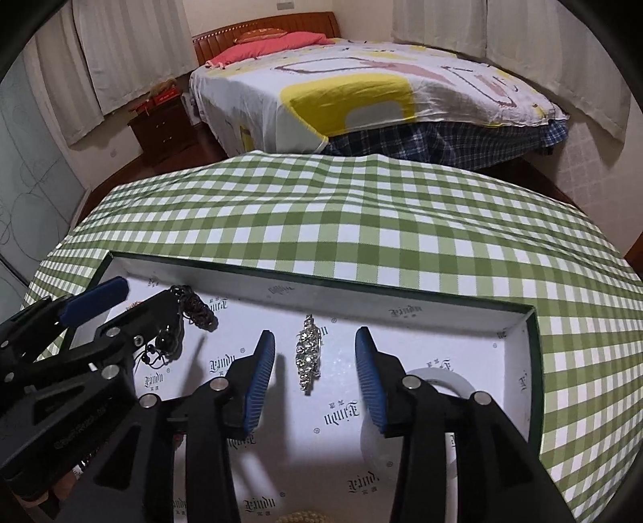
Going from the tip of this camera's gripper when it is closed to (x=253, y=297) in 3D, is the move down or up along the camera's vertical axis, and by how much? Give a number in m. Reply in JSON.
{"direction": "up", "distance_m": 0.023}

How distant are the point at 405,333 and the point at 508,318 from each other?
6.4 centimetres

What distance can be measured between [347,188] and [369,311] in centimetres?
15.0

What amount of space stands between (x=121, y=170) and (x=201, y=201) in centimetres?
234.6

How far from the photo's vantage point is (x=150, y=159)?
1485 mm

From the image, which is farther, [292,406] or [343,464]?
[292,406]

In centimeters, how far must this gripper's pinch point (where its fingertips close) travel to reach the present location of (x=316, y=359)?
0.9

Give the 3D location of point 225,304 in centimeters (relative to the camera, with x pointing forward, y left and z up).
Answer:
(15.9, 5.9, -1.9)

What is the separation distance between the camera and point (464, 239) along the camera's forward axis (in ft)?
0.511

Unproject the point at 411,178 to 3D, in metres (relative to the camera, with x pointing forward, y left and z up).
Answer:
(0.247, -0.111, 0.110)

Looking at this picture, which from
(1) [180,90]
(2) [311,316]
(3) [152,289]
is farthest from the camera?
(1) [180,90]

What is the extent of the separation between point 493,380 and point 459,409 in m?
0.080

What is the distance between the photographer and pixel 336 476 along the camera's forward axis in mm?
95

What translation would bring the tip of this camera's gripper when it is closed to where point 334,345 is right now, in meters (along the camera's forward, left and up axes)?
(0.006, -0.011, -0.003)

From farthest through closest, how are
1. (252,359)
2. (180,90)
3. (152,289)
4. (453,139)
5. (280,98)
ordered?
(180,90) > (453,139) > (280,98) > (152,289) > (252,359)

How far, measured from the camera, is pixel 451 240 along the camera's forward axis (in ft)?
0.513

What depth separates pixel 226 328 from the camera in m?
0.150

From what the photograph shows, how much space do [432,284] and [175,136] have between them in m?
2.059

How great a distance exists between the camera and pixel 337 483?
3.63 inches

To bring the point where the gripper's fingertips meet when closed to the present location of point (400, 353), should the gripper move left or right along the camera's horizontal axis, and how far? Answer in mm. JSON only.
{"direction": "right", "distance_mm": 48}

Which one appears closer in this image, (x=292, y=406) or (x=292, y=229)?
(x=292, y=406)

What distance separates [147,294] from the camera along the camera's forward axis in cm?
17.5

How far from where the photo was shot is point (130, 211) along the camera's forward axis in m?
0.254

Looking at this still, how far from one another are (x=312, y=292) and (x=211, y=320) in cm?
7.3

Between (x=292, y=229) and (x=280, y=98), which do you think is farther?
(x=280, y=98)

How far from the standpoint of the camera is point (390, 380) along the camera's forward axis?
0.249 ft

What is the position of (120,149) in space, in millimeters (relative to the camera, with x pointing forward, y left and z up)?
(1482, 1741, 1144)
